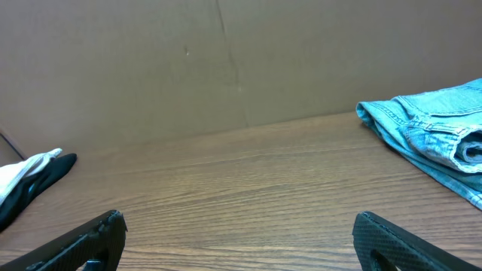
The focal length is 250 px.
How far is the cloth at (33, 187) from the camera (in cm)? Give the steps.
True size ~ 5.6 cm
Endpoints: (24, 177), (39, 194)
Size in pixels = sqrt((39 - 24)**2 + (194 - 177)**2) = 23 px
Distance from the camera = focal length * true size / size in pixels = 250 * 5.6 / 23 = 60.9 cm
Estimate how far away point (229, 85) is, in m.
0.599
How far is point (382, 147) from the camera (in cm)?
43.0
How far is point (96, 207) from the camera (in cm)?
47.8
